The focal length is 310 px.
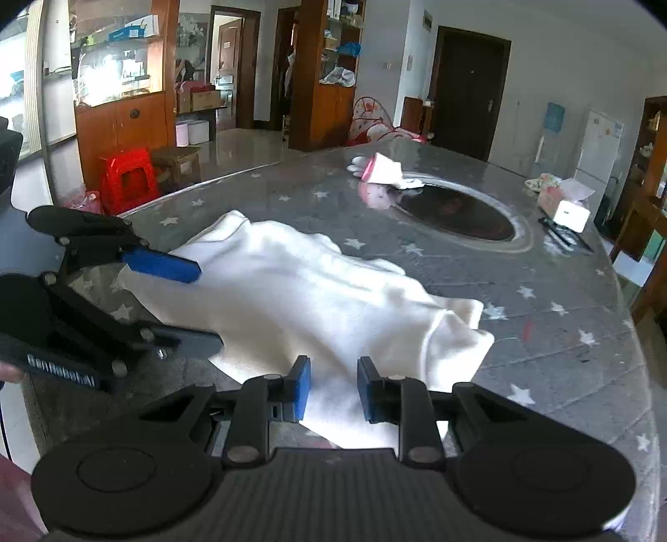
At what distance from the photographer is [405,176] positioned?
0.60 meters

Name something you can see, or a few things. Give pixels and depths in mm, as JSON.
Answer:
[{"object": "red stool", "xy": [129, 177], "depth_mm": 1435}]

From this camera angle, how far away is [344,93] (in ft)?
10.59

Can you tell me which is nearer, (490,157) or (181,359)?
(181,359)

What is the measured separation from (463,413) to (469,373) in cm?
12.0

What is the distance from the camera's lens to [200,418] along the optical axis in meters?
0.07

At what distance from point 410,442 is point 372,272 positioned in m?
0.20

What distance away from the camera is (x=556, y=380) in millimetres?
205

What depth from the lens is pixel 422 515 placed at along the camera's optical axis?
0.129ft

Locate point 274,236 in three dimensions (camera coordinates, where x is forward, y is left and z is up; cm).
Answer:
(29.0, 5.7, 4.9)

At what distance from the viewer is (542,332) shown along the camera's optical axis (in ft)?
0.83

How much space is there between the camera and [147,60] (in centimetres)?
140.1

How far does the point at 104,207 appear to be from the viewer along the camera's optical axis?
4.705 ft

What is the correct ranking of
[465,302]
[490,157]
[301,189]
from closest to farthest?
[465,302]
[301,189]
[490,157]

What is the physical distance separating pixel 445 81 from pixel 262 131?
2810 mm

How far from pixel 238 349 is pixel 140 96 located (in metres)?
2.19

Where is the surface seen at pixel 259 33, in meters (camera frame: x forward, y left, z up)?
(3.420, 1.122, 3.879)

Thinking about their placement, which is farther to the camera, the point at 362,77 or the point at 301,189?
the point at 362,77
